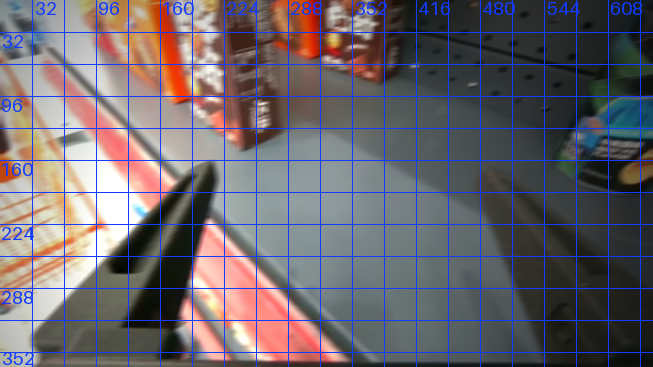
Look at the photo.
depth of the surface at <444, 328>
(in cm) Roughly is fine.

20

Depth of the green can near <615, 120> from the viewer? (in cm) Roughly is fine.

26

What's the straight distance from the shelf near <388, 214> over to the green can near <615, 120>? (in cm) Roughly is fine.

20

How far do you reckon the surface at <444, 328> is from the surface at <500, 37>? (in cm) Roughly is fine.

32

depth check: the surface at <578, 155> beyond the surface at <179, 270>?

Yes

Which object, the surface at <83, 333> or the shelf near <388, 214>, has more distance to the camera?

shelf near <388, 214>

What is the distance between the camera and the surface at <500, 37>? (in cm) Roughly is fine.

36

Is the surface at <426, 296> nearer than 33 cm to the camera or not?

Yes

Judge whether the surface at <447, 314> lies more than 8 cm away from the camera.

Yes

